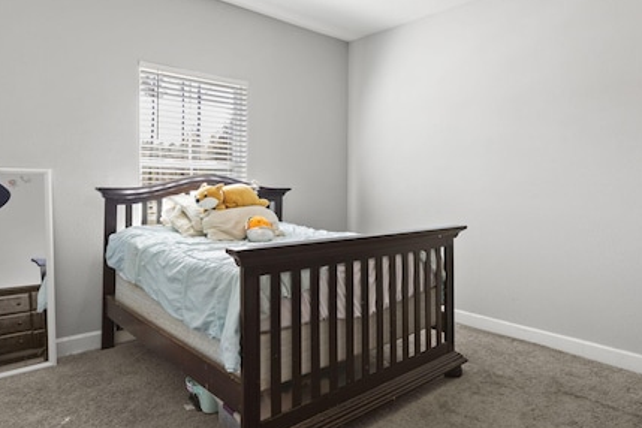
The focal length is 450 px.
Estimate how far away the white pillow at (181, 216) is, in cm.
292.4
